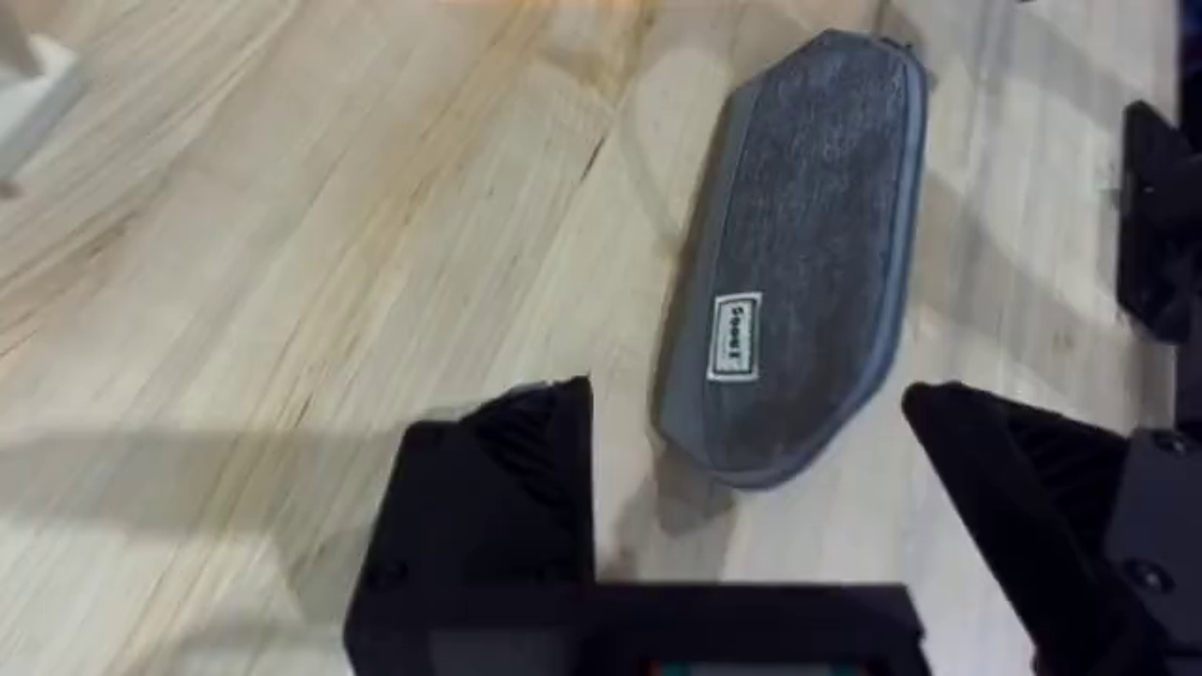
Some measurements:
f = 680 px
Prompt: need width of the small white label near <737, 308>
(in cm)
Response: 1.9

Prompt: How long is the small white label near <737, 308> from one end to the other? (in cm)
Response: 3.5

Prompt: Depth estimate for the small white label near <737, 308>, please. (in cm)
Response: 28.3

